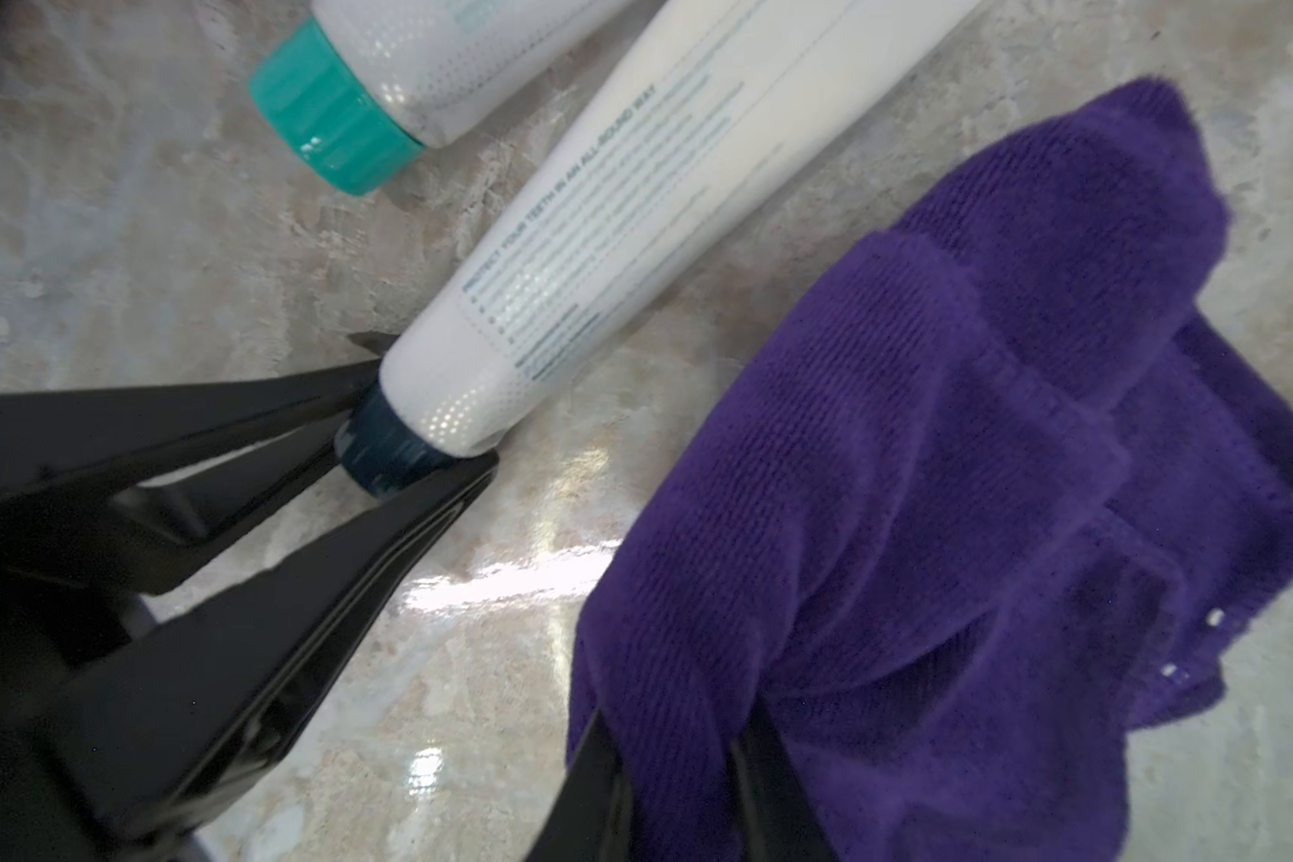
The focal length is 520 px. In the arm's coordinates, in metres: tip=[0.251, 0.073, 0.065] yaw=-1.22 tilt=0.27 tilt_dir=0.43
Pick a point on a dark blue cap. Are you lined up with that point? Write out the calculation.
Dark blue cap: pixel (385, 454)
Spot straight below the gripper: (699, 697)
Gap right in the picture ≈ -0.073 m
Gap up in the picture ≈ 0.034 m
Picture right, in the arm's axes = (cos(yaw), sin(yaw)) = (cos(-1.22), sin(-1.22)) = (0.344, -0.939)
Picture up, in the arm's axes = (-sin(yaw), cos(yaw)) = (0.939, 0.344)
Move = gap right · picture right + gap up · picture up = -0.073 · (0.344, -0.939) + 0.034 · (0.939, 0.344) = (0.007, 0.080) m
New position = tip + move = (0.251, 0.073) + (0.007, 0.080) = (0.258, 0.153) m
Length of the move = √(0.007² + 0.080²) = 0.080 m
Lined up (within 0.02 m)? 0.080 ≥ 0.02, so no
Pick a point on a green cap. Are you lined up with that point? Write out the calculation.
Green cap: pixel (308, 92)
Spot straight below the gripper: (699, 697)
Gap right in the picture ≈ -0.078 m
Gap up in the picture ≈ 0.104 m
Picture right, in the arm's axes = (cos(yaw), sin(yaw)) = (cos(-1.22), sin(-1.22)) = (0.344, -0.939)
Picture up, in the arm's axes = (-sin(yaw), cos(yaw)) = (0.939, 0.344)
Move = gap right · picture right + gap up · picture up = -0.078 · (0.344, -0.939) + 0.104 · (0.939, 0.344) = (0.071, 0.109) m
New position = tip + move = (0.251, 0.073) + (0.071, 0.109) = (0.322, 0.182) m
Length of the move = √(0.071² + 0.109²) = 0.130 m
Lined up (within 0.02 m)? 0.130 ≥ 0.02, so no
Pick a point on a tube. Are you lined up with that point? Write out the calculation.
Tube: pixel (789, 28)
Spot straight below the gripper: (699, 697)
Gap right in the picture ≈ 0.016 m
Gap up in the picture ≈ 0.118 m
Picture right, in the arm's axes = (cos(yaw), sin(yaw)) = (cos(-1.22), sin(-1.22)) = (0.344, -0.939)
Picture up, in the arm's axes = (-sin(yaw), cos(yaw)) = (0.939, 0.344)
Move = gap right · picture right + gap up · picture up = 0.016 · (0.344, -0.939) + 0.118 · (0.939, 0.344) = (0.116, 0.026) m
New position = tip + move = (0.251, 0.073) + (0.116, 0.026) = (0.367, 0.099) m
Length of the move = √(0.116² + 0.026²) = 0.119 m
Lined up (within 0.02 m)? 0.119 ≥ 0.02, so no
